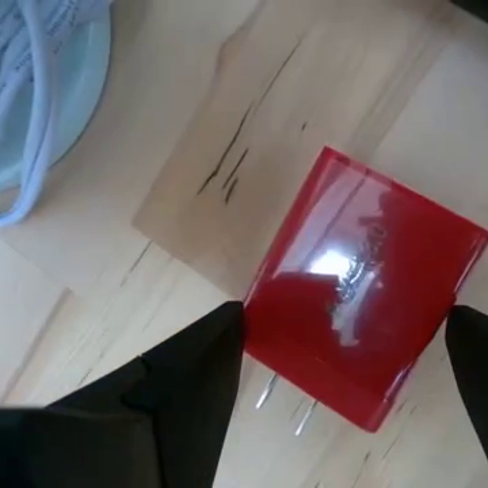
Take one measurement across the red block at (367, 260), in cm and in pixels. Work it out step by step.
Physical size ≈ 5.6 cm
Edges: (295, 384), (410, 188)
Size in pixels = √((410 − 295)² + (384 − 188)²) = 227 px
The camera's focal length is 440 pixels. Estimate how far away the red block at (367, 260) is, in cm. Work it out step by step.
Distance from the camera = focal length × physical size / size in pixels = 440 × 5.6 / 227 = 10.9 cm
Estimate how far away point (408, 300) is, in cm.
10.4
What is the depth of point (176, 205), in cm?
14.4
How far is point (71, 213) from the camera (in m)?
0.15
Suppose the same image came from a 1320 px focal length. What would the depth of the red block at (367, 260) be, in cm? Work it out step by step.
Distance from the camera = focal length × physical size / size in pixels = 1320 × 5.6 / 227 = 32.6 cm
